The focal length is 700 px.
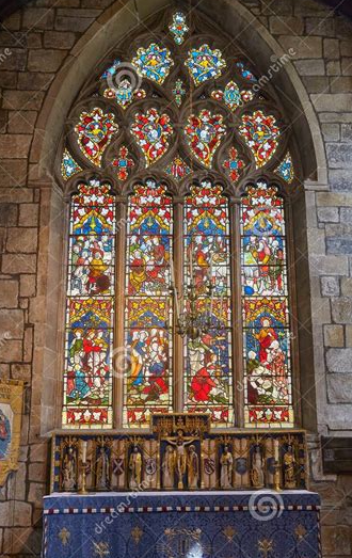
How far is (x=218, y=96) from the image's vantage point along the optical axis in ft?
25.3

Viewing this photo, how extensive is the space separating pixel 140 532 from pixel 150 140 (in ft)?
13.4

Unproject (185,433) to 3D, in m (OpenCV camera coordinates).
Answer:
(0.08, 1.41, 6.38)

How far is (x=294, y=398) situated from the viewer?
6.90 m

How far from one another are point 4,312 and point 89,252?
3.71 ft

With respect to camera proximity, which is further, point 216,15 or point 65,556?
point 216,15

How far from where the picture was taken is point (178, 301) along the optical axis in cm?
683

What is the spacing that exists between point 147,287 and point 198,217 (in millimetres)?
946

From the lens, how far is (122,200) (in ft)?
24.2

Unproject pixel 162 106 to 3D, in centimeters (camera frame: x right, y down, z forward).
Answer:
(-14, -186, 766)

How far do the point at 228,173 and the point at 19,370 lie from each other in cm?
298

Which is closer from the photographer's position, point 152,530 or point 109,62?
point 152,530

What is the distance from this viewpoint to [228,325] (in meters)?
7.09

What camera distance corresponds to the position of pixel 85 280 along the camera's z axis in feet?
23.6

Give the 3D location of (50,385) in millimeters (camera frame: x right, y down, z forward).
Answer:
(-1181, 1006, 6649)

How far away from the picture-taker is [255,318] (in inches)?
280

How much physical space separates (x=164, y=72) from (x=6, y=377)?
371 cm

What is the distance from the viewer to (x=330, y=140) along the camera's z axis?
710 centimetres

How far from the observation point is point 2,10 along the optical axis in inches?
287

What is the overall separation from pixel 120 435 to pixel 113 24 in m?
4.21
